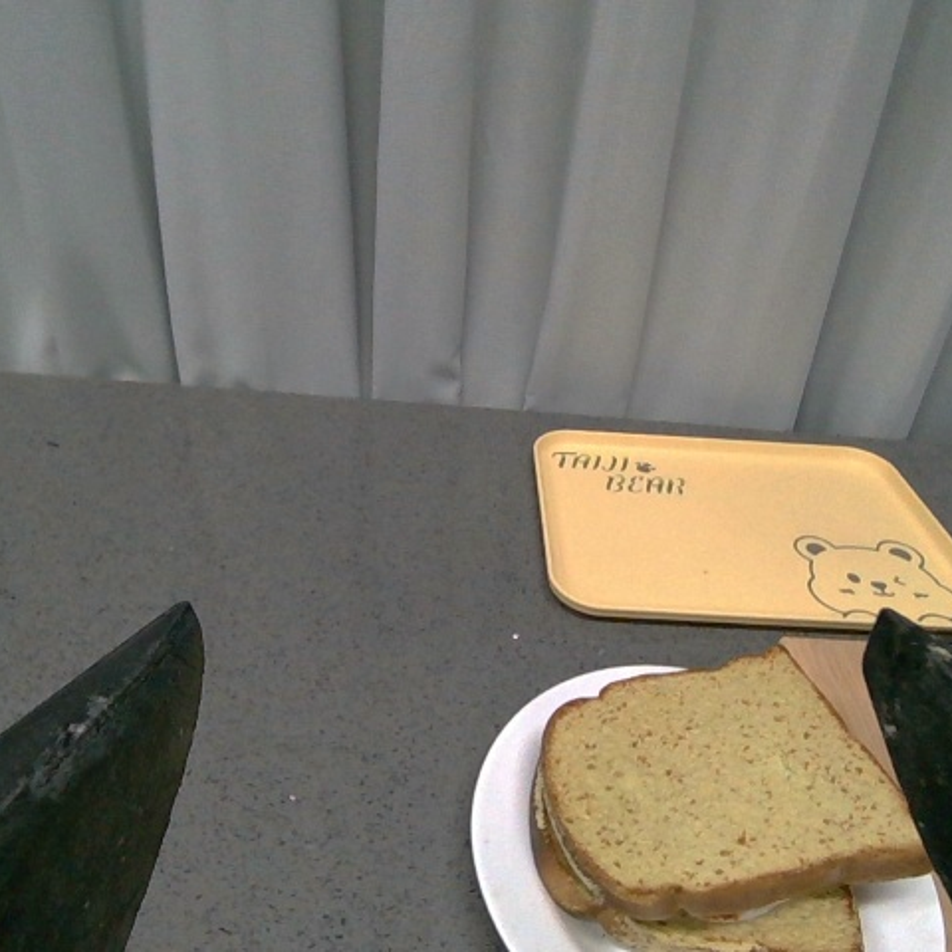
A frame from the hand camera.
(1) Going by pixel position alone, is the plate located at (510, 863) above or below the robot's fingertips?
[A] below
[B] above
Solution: [A] below
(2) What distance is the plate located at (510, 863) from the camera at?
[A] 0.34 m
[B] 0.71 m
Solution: [A] 0.34 m
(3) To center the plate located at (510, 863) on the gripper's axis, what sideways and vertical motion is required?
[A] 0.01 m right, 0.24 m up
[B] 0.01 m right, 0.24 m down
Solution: [B] 0.01 m right, 0.24 m down
